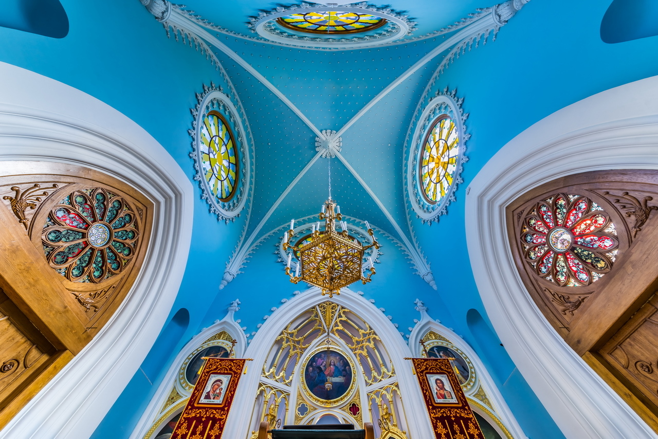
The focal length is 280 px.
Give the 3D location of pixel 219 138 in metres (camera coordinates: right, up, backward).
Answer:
(-3.01, 2.23, -7.57)

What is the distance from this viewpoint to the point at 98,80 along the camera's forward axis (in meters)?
3.82

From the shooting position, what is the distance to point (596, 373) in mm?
3855

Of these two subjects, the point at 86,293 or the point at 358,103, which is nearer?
the point at 86,293

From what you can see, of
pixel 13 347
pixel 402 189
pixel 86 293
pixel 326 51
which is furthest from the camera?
pixel 402 189

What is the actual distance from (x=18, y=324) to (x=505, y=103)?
7.85 metres

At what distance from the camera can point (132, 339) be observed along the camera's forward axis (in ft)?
14.8

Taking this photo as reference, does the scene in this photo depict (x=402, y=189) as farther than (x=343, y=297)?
Yes

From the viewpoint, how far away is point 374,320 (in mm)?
7113

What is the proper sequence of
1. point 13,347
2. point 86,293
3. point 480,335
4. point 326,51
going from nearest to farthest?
point 13,347, point 86,293, point 480,335, point 326,51

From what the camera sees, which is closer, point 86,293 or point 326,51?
point 86,293

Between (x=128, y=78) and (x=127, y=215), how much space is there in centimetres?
226

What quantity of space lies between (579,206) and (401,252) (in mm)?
5122

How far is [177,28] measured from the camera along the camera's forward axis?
532 centimetres

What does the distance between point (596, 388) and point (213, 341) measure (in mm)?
7153

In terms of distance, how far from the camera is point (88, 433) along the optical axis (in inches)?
150

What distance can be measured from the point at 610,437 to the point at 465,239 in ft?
11.3

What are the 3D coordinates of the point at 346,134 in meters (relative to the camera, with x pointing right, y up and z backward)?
(0.57, 2.81, -9.16)

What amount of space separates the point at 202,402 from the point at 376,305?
446cm

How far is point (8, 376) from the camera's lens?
3.31 metres

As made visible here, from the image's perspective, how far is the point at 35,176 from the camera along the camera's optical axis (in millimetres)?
3453

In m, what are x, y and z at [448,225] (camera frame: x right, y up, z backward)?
(2.87, -0.15, -6.64)

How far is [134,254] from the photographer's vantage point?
5.04 meters
